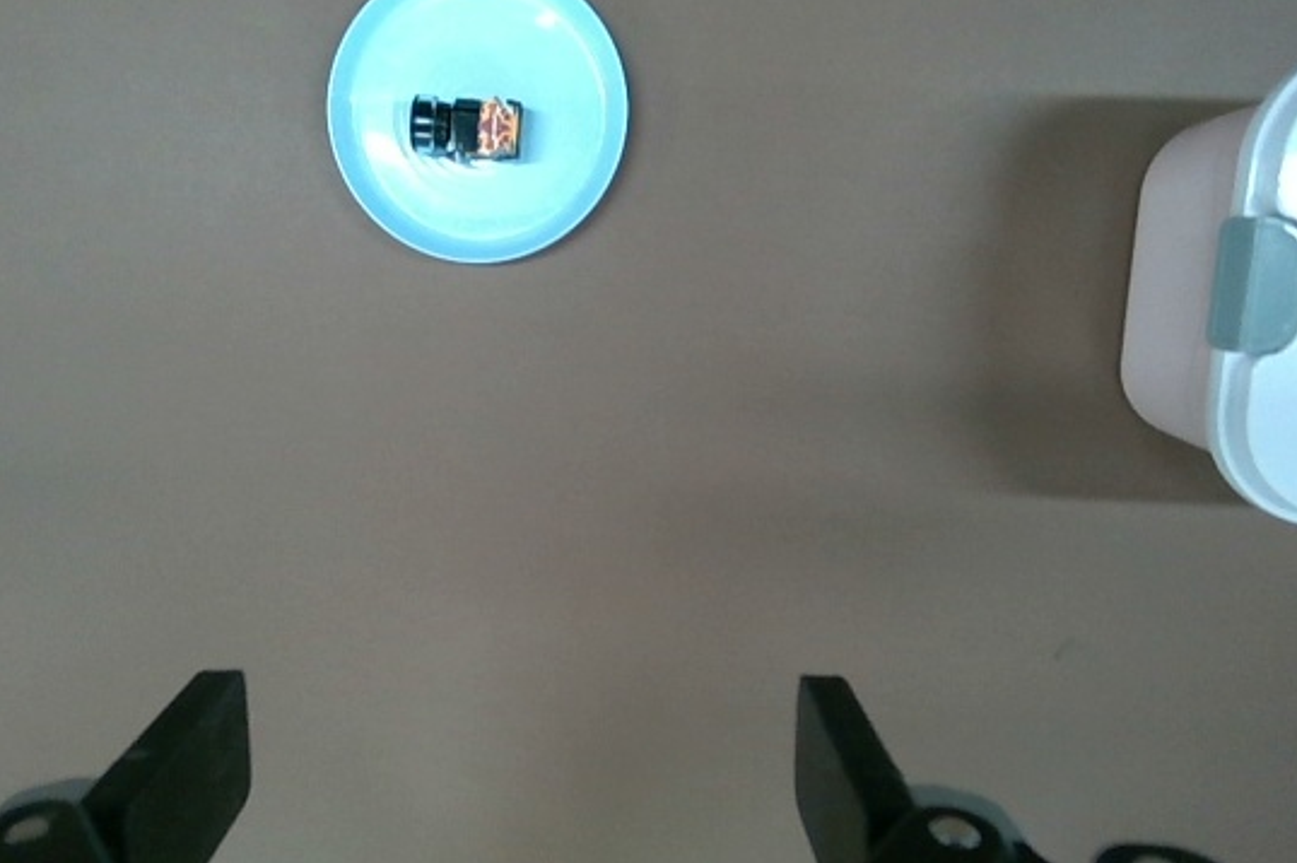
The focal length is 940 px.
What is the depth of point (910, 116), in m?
0.58
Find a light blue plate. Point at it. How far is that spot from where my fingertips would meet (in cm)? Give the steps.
Where the fingertips would meet: at (522, 727), depth ≈ 16.4 cm
Light blue plate: at (468, 25), depth ≈ 57.8 cm
Forward = object depth - fingertip depth = 57.8 - 16.4 = 41.4 cm
Right of the fingertips ≈ -5.9 cm
Down from the fingertips ≈ -27.9 cm
Straight-line distance = √(forward² + right² + down²) = √(41.4² + (-5.9)² + (-27.9)²) = 50.3 cm
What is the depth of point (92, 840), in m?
0.10
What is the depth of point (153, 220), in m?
0.60
